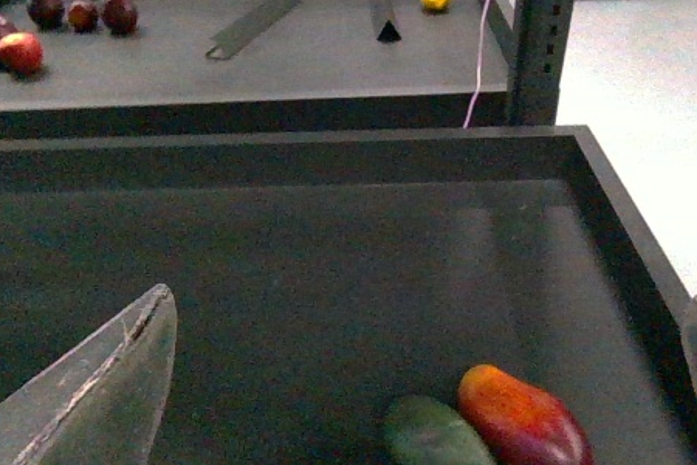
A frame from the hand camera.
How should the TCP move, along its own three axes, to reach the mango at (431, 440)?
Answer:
right: 1.3in, down: 13.6in, forward: 9.1in
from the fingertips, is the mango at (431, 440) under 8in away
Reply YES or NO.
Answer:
NO
